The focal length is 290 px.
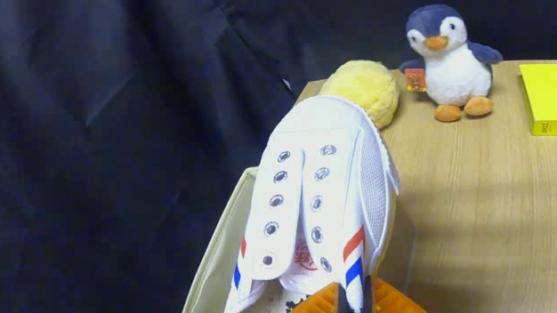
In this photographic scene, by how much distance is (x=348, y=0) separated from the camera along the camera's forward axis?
0.659 meters

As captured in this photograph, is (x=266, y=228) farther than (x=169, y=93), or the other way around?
(x=169, y=93)

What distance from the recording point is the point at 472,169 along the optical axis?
1.166ft

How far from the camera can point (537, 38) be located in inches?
15.74

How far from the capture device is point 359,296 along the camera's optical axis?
109 mm

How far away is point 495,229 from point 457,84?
0.269 meters

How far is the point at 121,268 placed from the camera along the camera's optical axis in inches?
29.12

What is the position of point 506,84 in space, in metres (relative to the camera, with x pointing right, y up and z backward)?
(0.413, 0.164, -0.406)

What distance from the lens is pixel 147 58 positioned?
0.813 meters

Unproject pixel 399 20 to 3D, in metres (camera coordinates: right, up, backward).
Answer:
(0.284, 0.405, -0.625)

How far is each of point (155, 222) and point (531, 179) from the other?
37.59 inches

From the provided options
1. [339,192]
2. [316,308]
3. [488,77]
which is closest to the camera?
[316,308]

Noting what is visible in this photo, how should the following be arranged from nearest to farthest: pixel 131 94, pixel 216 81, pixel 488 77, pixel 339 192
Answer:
pixel 339 192, pixel 488 77, pixel 131 94, pixel 216 81

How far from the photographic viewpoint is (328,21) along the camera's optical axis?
0.769 meters

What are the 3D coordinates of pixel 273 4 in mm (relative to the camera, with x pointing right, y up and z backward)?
(-47, 546, -816)

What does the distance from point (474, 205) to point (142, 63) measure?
94.1 cm

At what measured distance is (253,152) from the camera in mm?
1093

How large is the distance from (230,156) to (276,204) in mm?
929

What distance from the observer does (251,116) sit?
105.9 cm

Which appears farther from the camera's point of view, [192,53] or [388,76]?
[192,53]

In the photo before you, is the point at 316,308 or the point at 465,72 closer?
the point at 316,308

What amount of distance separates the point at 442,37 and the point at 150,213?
90.8cm

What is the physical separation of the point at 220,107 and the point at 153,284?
71.0 centimetres
